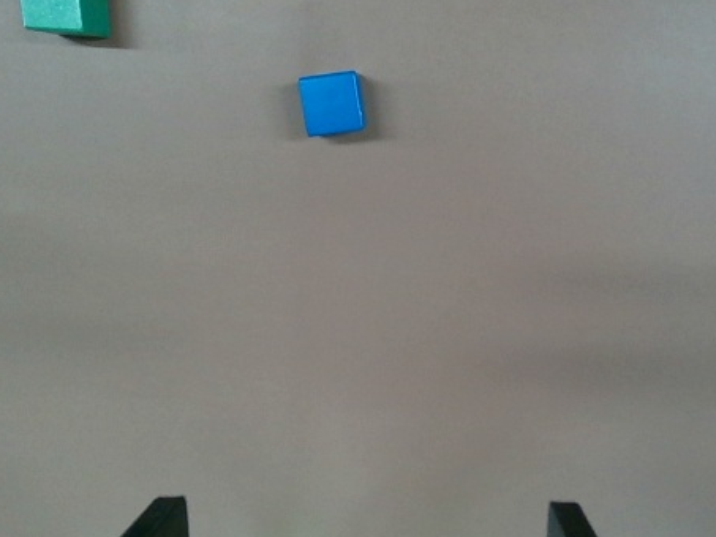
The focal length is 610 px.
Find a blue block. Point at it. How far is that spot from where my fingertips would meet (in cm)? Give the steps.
Where the fingertips would meet: pixel (374, 515), depth ≈ 16.4 cm
Blue block: pixel (332, 97), depth ≈ 51.7 cm
Ahead = object depth - fingertip depth = 51.7 - 16.4 = 35.3 cm
Right of the fingertips ≈ -5.9 cm
Down from the fingertips ≈ -22.6 cm
Straight-line distance = sqrt(ahead^2 + right^2 + down^2) = sqrt(35.3^2 + (-5.9)^2 + (-22.6)^2) = 42.3 cm
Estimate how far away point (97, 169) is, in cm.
58.6
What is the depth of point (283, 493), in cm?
69.7
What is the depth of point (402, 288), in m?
0.626
